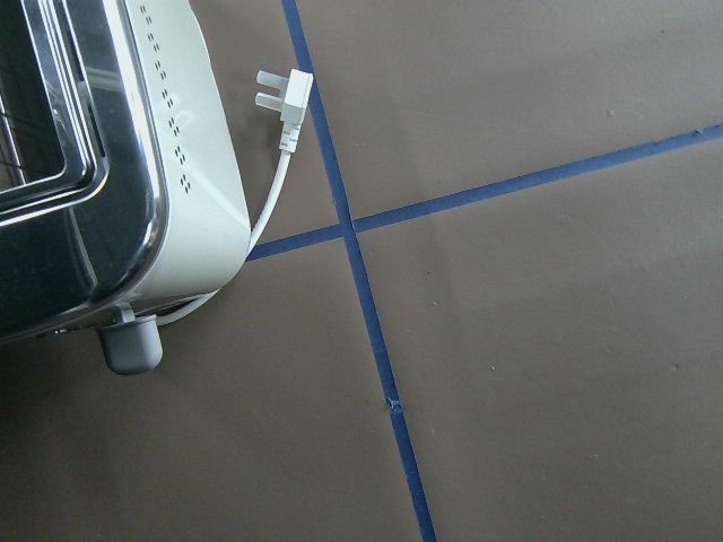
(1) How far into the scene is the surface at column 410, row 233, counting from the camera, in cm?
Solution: 37.7 centimeters
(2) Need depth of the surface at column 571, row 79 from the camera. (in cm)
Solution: 37.5 centimeters
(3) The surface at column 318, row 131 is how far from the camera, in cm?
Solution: 37.8 centimeters
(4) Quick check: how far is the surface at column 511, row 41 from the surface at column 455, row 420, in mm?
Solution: 275 millimeters
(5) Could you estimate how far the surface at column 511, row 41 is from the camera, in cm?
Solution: 37.6 centimeters
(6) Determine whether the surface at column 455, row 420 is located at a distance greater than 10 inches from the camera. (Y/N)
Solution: Y
